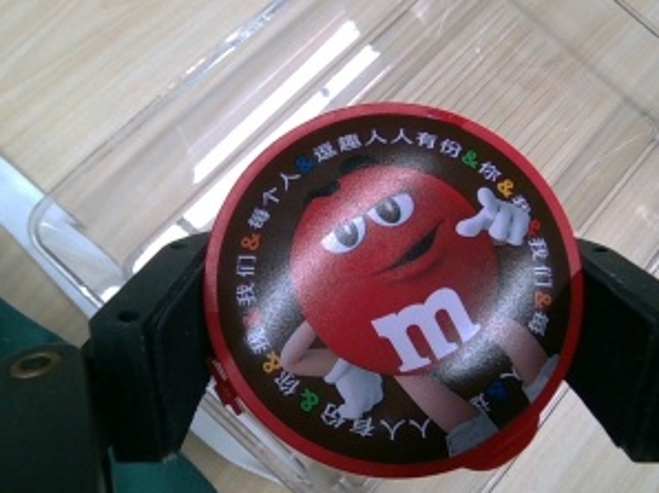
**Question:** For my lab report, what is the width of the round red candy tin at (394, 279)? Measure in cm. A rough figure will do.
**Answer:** 6

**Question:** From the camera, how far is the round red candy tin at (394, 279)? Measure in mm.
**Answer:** 71

